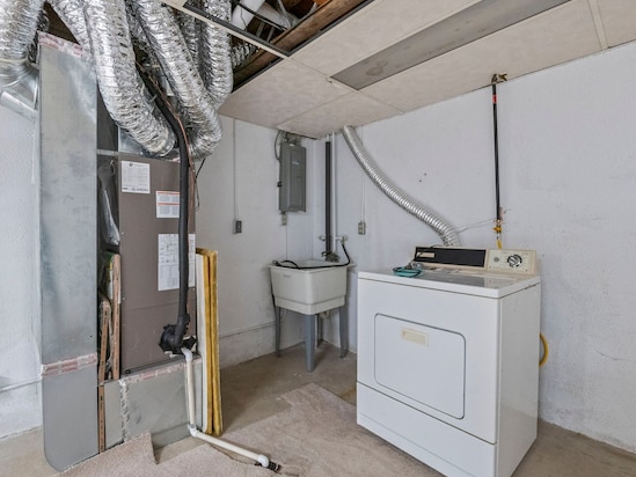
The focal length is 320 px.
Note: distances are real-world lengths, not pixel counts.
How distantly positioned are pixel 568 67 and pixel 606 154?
0.58m

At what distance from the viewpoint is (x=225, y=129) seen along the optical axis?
281cm

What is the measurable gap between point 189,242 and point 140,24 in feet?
3.65

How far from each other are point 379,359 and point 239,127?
229 cm

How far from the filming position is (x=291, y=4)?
5.74 ft

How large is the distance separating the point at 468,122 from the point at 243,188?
1933 mm

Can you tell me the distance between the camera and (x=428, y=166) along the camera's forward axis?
2.58 m

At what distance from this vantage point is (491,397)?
1.40m

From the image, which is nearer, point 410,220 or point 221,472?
point 221,472

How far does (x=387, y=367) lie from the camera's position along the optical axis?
178cm

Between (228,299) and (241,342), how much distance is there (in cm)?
43

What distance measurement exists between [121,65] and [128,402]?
168 centimetres

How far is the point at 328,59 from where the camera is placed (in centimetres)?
187

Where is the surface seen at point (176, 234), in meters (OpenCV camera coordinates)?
(-0.83, -0.02, 1.85)

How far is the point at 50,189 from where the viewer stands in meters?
1.50

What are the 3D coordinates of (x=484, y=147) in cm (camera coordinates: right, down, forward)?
(118, -65, 228)

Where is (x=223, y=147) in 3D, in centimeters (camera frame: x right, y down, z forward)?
(-84, -80, 280)

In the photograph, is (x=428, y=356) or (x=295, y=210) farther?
(x=295, y=210)

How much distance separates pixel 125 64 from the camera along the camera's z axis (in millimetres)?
1444

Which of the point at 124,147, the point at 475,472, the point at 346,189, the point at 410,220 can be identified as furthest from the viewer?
the point at 346,189

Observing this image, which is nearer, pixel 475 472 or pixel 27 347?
pixel 475 472

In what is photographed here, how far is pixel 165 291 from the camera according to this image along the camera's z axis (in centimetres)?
180

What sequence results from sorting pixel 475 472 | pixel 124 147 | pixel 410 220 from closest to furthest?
1. pixel 475 472
2. pixel 124 147
3. pixel 410 220
